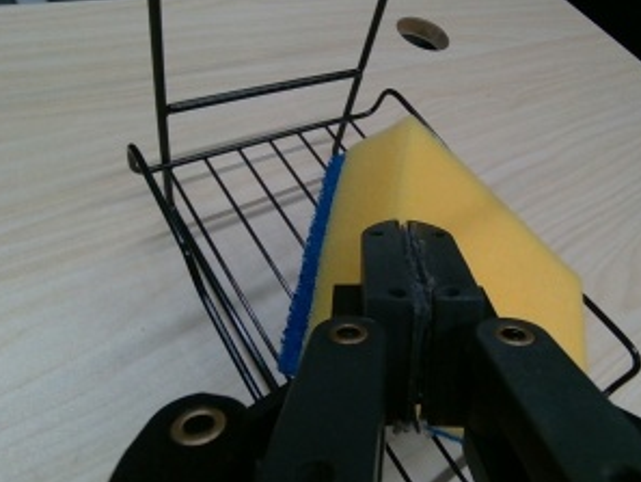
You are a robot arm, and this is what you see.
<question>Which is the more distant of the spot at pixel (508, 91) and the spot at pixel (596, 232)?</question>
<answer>spot at pixel (508, 91)</answer>
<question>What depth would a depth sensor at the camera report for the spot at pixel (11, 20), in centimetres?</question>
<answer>30.6</answer>
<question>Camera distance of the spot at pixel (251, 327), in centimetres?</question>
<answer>22.1</answer>
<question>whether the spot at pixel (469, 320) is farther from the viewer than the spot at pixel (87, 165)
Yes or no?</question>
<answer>no</answer>
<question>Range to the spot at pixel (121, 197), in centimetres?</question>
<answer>24.7</answer>
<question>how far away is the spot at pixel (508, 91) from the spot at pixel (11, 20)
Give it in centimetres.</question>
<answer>36.1</answer>
